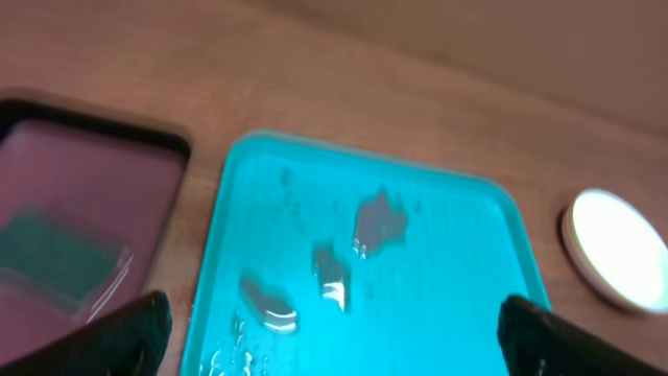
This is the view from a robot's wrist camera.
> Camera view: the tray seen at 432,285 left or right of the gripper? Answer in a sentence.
For alignment with the tray seen at 432,285, the direction of travel is right.
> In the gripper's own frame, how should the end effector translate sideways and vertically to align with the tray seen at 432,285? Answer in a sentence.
In the tool frame, pointing the fingers straight at the tray seen at 432,285 calls for a shift of 11.4 cm right and 20.2 cm down.
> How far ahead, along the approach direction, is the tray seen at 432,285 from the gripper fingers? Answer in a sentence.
To be level with the tray seen at 432,285, the gripper must still advance 23.3 cm.
